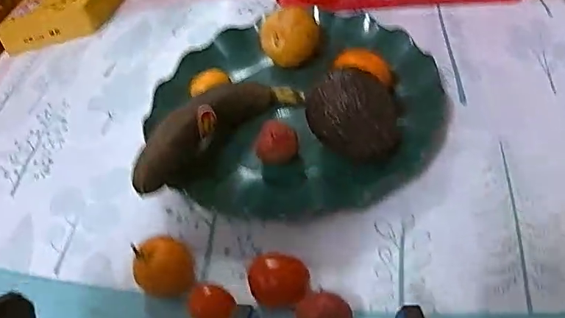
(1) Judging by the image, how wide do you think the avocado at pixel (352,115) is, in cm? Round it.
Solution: 7 cm
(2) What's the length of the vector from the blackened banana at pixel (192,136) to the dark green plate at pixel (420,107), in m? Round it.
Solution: 0.17 m
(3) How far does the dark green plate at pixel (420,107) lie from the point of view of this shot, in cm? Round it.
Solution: 33 cm
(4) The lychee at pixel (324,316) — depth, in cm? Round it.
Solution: 23 cm
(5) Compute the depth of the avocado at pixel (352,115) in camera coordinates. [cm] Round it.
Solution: 29 cm
